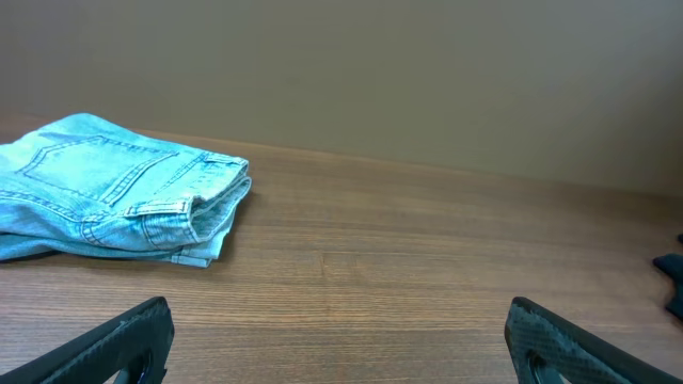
The forward offset of the cloth seen at [114, 193] from the gripper's fingertips along the tool axis is 23.6 centimeters.
Compared with the jaws, the cloth seen at [114, 193] is off to the left.
